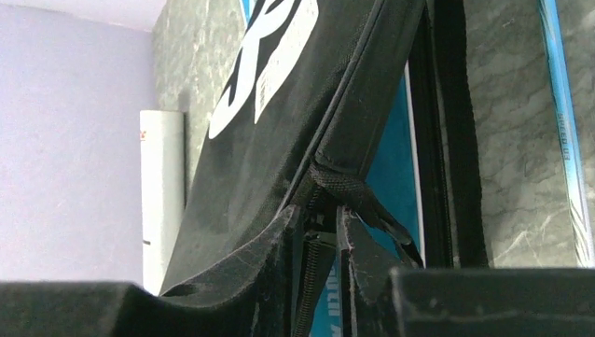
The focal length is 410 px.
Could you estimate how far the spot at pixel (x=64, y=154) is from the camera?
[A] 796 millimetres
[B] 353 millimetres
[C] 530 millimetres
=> [A]
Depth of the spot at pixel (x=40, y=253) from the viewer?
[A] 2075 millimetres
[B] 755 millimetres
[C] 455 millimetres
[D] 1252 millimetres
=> [B]
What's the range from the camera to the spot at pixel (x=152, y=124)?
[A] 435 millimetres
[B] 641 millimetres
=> [B]
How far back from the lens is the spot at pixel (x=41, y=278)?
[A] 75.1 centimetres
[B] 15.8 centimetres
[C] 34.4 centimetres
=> [A]
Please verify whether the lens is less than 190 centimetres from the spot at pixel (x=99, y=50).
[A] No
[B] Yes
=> [B]
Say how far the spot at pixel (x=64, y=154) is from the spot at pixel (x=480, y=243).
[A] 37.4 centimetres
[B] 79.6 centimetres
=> [B]
